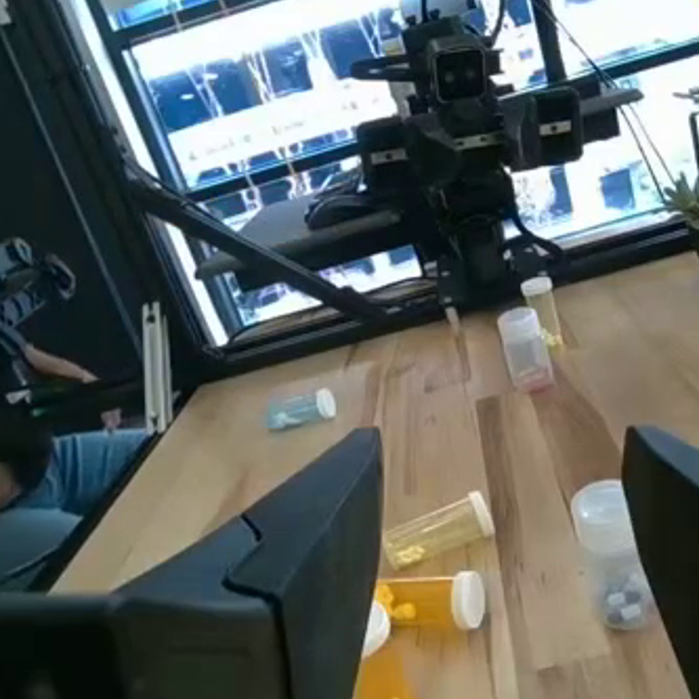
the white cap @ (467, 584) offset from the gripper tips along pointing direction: 17.0 centimeters.
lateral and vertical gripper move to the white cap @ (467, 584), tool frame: Left by 0.4 centimeters and down by 17.2 centimeters.
